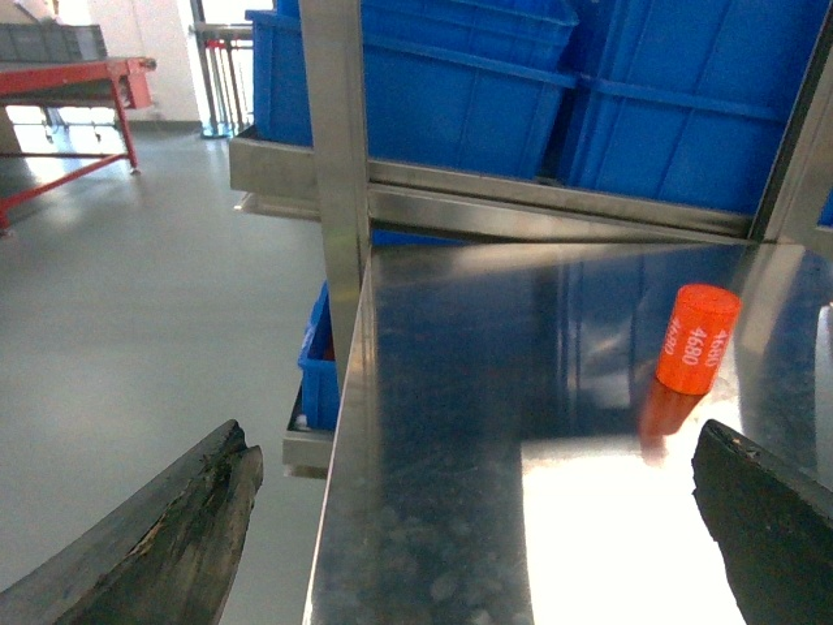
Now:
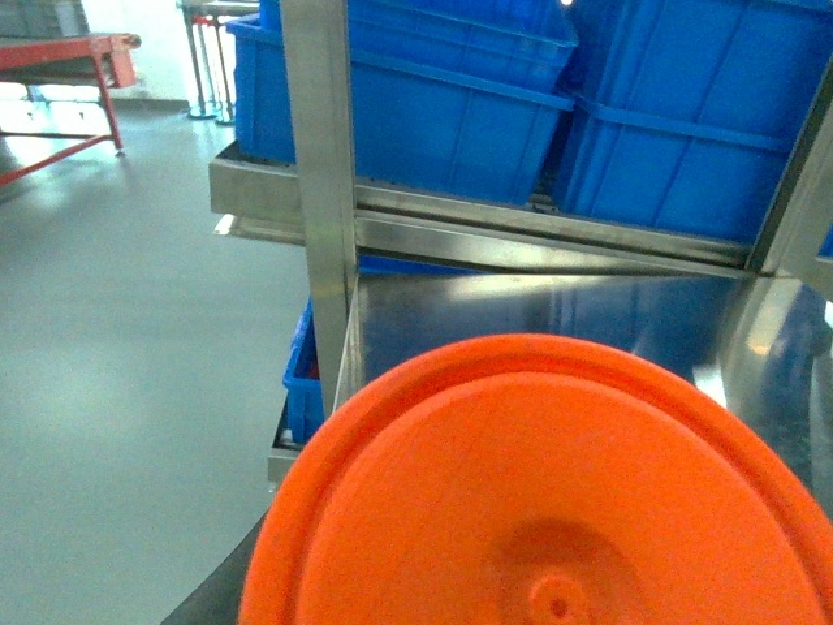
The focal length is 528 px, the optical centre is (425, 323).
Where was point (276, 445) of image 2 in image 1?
[291, 429]
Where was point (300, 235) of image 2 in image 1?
[315, 211]
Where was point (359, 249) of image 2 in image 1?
[372, 222]
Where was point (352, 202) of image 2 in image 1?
[365, 175]
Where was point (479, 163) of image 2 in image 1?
[486, 142]
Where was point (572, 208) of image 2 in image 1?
[576, 182]
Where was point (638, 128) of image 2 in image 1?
[639, 101]
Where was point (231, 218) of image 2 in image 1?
[250, 195]
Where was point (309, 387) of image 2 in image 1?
[323, 368]
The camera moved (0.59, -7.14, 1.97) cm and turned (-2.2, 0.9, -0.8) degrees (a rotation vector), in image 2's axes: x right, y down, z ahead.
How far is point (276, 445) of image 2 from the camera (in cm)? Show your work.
Match in image 1: (291, 429)
Lens distortion: small
With the camera's turn undone = (291, 429) rotated by (2.2, -0.9, 0.8) degrees = (282, 407)
Disparity in y = 407 - 445 = -38 px
Pixels from centre = 407 - 323 = 84 px
Depth = (focal length × move down - pixels from centre × move ahead) / disparity = (528 × (-7.14) - 84 × 1.97) / (-38) = (-3769.92 - 165.48) / (-38) = -3935.4 / (-38) = 103.6 cm
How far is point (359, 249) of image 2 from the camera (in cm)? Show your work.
Match in image 1: (372, 222)
Lens distortion: small
With the camera's turn undone = (372, 222) rotated by (2.2, -0.9, 0.8) degrees = (365, 200)
Disparity in y = 200 - 249 = -49 px
Pixels from centre = 200 - 323 = -123 px
Depth = (focal length × move down - pixels from centre × move ahead) / disparity = (528 × (-7.14) - (-123) × 1.97) / (-49) = (-3769.92 - (-242.31)) / (-49) = -3527.61 / (-49) = 72.0 cm
